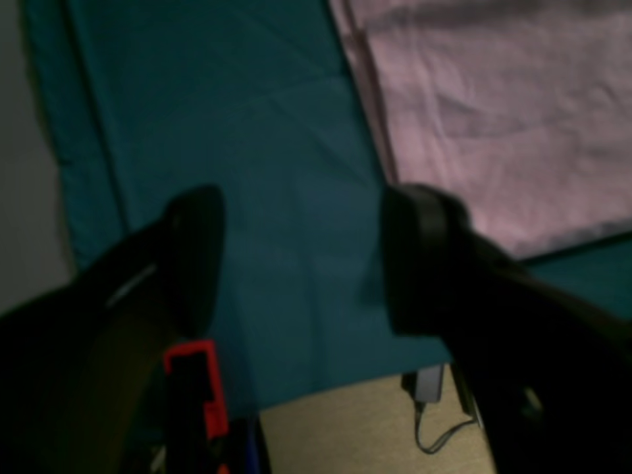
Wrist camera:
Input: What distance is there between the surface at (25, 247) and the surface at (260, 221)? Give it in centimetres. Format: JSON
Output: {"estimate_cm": 14.4}
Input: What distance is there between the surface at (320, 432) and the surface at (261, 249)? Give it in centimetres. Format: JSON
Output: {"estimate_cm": 94.7}
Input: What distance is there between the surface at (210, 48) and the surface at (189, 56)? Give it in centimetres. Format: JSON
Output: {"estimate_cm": 1.3}
